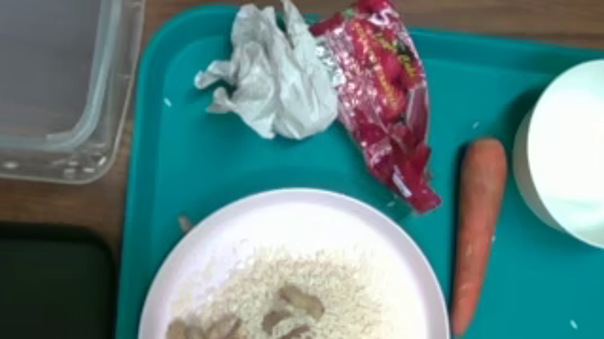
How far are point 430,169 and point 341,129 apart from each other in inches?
2.55

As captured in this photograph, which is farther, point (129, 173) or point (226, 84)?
point (226, 84)

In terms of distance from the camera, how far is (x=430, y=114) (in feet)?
1.34

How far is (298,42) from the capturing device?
1.185ft

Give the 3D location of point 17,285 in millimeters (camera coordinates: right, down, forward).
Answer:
(-165, 68, 367)

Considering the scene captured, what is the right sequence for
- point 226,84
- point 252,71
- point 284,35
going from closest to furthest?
point 252,71
point 284,35
point 226,84

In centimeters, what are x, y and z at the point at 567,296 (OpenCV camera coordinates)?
(18.2, 8.7, 40.5)

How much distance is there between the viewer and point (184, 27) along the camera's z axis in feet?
1.28

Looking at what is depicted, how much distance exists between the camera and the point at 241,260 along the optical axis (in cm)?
38.1

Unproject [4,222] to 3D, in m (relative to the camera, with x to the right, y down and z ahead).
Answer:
(-0.174, 0.032, 0.374)

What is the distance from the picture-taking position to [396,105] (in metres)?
0.39

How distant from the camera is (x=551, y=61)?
0.42 m

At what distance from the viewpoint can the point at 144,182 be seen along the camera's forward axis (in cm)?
37.9

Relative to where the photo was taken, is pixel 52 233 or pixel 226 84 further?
pixel 226 84

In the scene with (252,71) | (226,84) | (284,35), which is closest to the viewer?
(252,71)

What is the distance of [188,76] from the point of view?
0.40 m

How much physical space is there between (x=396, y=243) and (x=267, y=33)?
0.488 feet

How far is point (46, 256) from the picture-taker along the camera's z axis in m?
0.37

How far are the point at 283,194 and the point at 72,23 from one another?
0.17m

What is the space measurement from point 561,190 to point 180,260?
10.05 inches

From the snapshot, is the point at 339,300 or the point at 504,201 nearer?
the point at 339,300

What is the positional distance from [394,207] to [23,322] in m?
0.23

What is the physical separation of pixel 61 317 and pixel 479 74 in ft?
1.01
